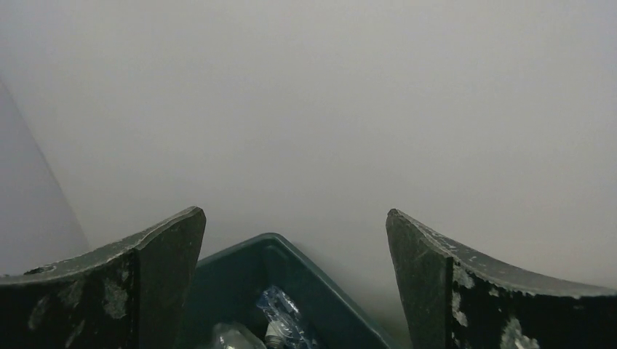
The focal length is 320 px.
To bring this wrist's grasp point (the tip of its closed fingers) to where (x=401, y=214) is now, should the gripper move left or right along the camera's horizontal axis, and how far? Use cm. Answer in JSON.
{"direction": "right", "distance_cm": 4.5}

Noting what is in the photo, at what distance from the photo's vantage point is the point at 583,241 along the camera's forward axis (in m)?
0.435

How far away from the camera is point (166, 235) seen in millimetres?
109

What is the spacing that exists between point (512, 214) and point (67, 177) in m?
0.621

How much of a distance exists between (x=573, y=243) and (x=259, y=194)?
1.470ft

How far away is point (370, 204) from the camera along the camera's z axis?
43.3cm

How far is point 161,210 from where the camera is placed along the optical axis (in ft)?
1.511

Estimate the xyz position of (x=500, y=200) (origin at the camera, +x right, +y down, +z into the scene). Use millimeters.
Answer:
(256, 32, 415)

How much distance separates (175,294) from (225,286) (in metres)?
0.306

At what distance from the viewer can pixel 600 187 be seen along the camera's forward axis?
1.297 feet

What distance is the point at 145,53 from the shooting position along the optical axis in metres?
0.356

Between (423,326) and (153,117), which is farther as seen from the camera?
(153,117)

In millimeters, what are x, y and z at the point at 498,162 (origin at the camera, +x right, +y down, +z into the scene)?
(239, -18, 391)

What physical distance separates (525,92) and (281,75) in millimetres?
276

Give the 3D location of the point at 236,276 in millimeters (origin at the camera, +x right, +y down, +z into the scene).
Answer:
(-93, 130, 406)

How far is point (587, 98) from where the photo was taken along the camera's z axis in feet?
1.143

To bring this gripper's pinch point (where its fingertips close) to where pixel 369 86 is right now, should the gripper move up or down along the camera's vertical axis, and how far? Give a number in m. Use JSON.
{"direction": "up", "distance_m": 0.121}

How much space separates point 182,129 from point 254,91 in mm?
107

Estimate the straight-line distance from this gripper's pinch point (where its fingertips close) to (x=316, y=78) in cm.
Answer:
24.8

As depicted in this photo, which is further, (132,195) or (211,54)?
(132,195)

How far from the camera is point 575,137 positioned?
369 millimetres

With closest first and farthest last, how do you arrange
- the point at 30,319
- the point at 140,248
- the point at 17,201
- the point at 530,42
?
the point at 30,319
the point at 140,248
the point at 530,42
the point at 17,201

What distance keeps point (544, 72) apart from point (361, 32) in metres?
0.205

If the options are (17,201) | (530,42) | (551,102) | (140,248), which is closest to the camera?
(140,248)

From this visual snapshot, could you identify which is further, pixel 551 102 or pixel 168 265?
pixel 551 102

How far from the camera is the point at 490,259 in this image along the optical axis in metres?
0.087

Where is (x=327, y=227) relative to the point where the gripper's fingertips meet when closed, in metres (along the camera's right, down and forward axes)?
(0.035, 0.057, 0.306)
